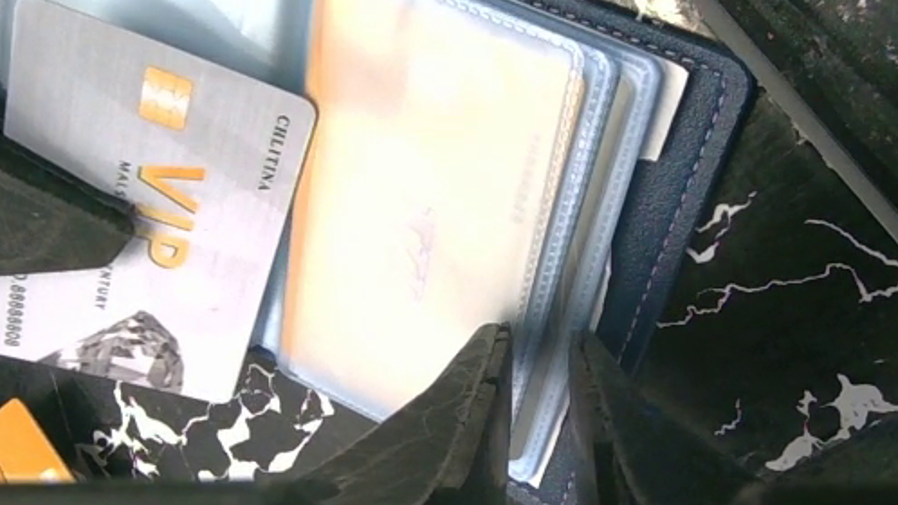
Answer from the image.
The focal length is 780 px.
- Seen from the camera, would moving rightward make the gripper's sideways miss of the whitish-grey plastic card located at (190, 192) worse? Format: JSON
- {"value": "yes"}
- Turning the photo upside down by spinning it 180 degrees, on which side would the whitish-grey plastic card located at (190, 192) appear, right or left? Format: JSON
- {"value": "right"}
